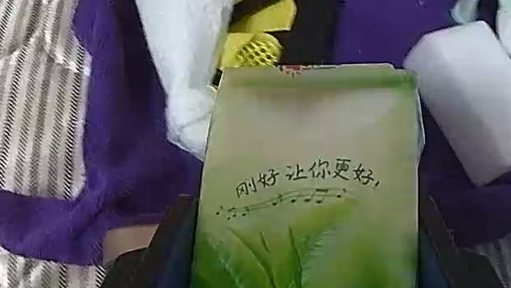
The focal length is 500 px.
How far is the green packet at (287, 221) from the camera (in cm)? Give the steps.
Actual span ≈ 4.8 cm
Edge pixels: (197, 220), (416, 224)
Span in pixels = √((416 - 197)² + (224 - 220)²) = 219 px
Depth = focal length · actual span / span in pixels = 500 · 4.8 / 219 = 11.0 cm
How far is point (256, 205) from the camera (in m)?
0.107
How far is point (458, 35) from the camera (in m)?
0.259
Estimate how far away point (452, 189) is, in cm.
23.0
